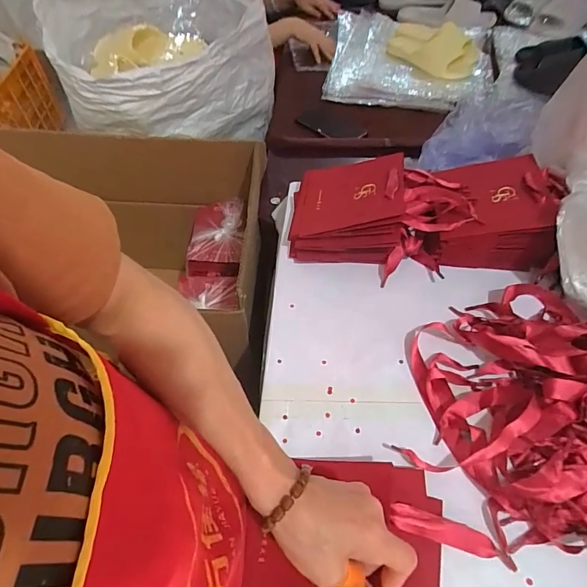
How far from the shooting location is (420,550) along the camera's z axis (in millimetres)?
348

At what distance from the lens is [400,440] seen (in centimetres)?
42.6

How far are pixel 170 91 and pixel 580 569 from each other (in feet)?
2.910

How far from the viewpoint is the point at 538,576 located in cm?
35.6

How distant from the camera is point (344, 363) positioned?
0.483 m

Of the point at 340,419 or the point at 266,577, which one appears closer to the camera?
the point at 266,577

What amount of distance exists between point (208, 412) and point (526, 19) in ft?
4.883

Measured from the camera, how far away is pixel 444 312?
522 mm

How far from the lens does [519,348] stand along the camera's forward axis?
427 mm

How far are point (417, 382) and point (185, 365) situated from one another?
0.277 meters

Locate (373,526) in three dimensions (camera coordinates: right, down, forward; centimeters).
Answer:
(5.5, 16.1, 28.1)

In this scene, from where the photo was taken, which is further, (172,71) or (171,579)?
(172,71)

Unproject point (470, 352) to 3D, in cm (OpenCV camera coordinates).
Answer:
(21.0, 7.0, 48.4)

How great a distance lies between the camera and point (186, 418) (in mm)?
303

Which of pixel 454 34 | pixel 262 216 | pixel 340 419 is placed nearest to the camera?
pixel 340 419

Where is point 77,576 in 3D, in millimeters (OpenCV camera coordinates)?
(-76, 99, 143)

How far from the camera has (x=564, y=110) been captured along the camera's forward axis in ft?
1.690

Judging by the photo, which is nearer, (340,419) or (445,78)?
(340,419)

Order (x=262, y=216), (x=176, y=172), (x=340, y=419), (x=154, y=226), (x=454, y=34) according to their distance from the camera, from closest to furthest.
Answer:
(x=340, y=419), (x=262, y=216), (x=176, y=172), (x=154, y=226), (x=454, y=34)

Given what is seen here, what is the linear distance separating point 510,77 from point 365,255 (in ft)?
2.621

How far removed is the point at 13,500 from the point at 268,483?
0.185 meters

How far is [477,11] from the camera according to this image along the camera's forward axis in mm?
1234

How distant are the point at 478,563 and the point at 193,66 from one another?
0.856m
